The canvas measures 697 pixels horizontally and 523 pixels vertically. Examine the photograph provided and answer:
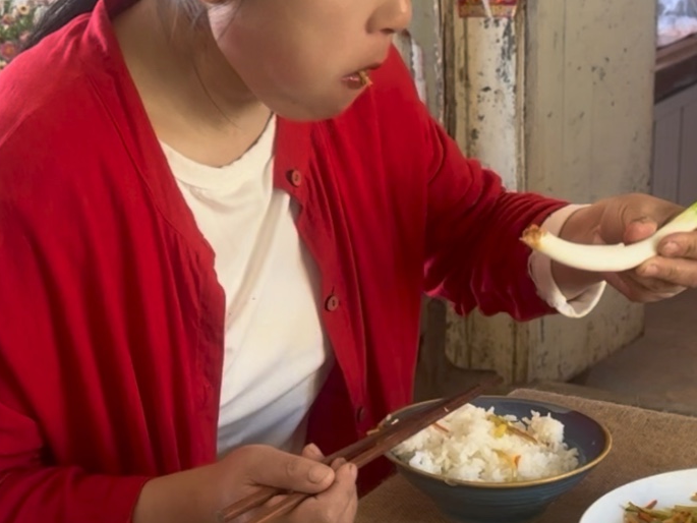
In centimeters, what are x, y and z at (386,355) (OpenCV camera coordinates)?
(5, 12, 160)

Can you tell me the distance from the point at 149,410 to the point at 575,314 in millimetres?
526

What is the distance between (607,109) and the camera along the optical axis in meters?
3.53

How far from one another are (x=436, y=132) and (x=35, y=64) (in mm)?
575

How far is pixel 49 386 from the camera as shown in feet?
4.10

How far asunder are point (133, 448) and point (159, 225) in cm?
23

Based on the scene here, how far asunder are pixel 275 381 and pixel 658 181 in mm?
3256

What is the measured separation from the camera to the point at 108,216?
1279 mm

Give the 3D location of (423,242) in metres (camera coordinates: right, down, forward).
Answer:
(0.10, -0.02, 1.69)

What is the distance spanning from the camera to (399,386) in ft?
5.38

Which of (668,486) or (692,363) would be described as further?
(692,363)

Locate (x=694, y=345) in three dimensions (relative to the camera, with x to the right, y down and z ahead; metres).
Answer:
(1.08, 0.26, 4.07)

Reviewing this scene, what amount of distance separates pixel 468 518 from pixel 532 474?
80 millimetres

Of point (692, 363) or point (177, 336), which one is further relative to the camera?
point (692, 363)

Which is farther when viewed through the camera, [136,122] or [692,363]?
[692,363]

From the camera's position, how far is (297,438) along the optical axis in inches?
62.4

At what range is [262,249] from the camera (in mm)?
1470

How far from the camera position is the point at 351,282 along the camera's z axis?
5.12 ft

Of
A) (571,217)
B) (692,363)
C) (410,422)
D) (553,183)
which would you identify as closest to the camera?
(410,422)

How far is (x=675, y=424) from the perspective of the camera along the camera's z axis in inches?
56.7

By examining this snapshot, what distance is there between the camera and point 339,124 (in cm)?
158

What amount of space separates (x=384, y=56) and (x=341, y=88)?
2.1 inches

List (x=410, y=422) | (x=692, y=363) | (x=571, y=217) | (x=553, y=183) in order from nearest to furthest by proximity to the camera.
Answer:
1. (x=410, y=422)
2. (x=571, y=217)
3. (x=553, y=183)
4. (x=692, y=363)
